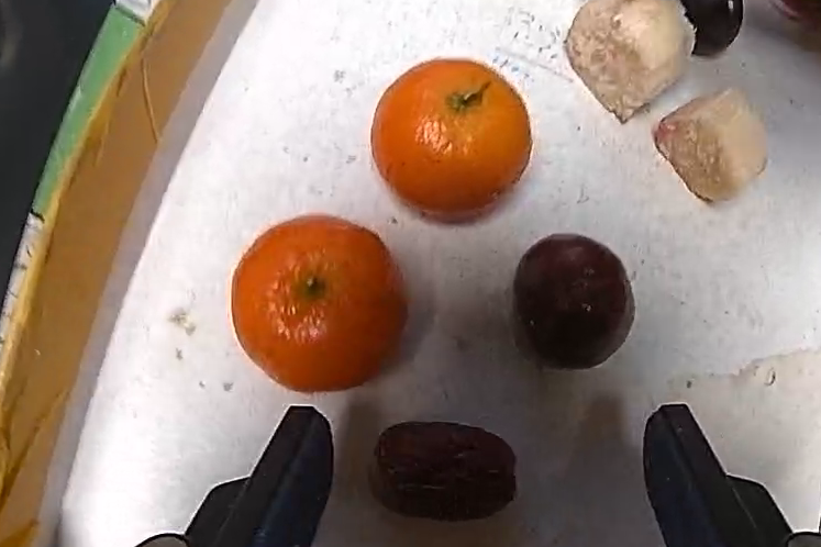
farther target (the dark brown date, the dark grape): The dark grape.
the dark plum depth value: 14 centimeters.
